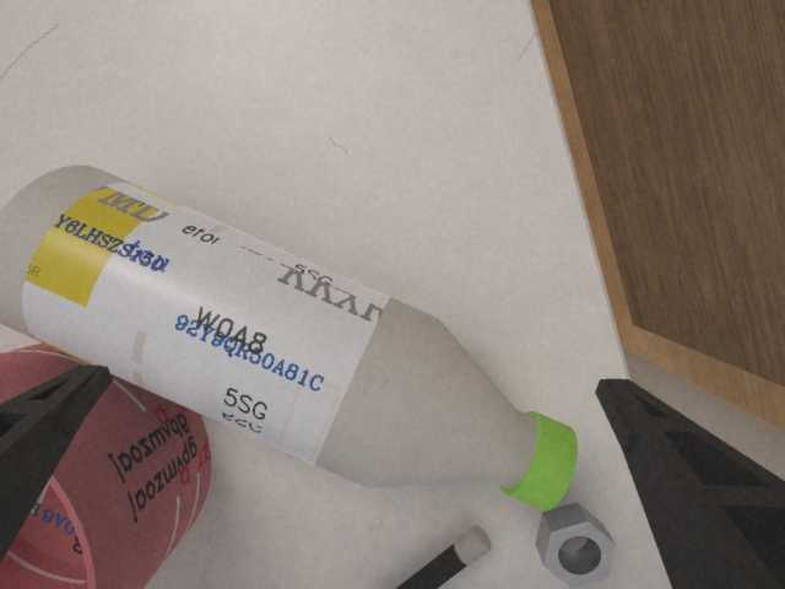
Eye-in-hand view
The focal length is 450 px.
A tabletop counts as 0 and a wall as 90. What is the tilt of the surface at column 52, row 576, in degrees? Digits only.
89
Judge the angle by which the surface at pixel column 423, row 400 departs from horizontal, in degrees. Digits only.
34
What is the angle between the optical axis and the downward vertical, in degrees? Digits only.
8
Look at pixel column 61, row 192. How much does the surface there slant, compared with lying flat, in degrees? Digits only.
49
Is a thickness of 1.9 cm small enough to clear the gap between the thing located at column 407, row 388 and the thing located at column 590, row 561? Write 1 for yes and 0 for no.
1
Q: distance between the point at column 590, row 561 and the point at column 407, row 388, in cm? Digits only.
12.4
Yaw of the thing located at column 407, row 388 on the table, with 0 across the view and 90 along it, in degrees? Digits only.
24
